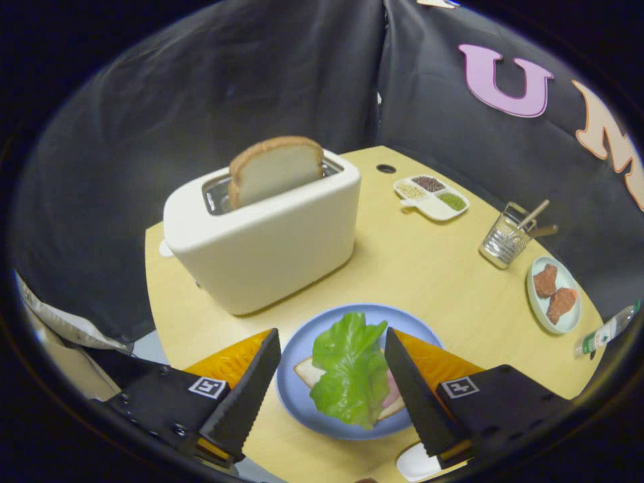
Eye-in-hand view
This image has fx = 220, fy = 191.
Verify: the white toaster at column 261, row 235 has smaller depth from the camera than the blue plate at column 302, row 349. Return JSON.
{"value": true}

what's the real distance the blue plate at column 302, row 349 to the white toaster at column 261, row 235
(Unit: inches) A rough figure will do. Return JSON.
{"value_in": 6}

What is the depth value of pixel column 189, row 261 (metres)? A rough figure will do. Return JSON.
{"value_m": 0.16}

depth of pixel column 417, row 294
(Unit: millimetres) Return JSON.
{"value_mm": 296}

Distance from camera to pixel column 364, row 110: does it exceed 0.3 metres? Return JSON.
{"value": true}

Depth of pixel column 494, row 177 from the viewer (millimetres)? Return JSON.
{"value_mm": 503}

